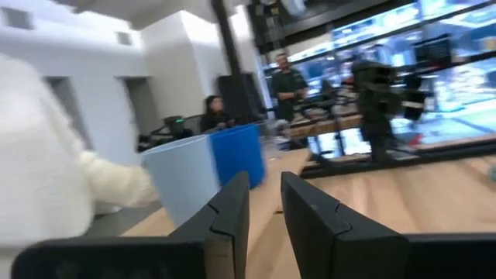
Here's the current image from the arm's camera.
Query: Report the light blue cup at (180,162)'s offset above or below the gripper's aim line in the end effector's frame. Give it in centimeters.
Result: down: 5.6cm
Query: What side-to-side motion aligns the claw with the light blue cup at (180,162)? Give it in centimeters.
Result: left: 7.8cm
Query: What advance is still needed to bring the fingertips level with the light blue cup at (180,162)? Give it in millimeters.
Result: ~135mm
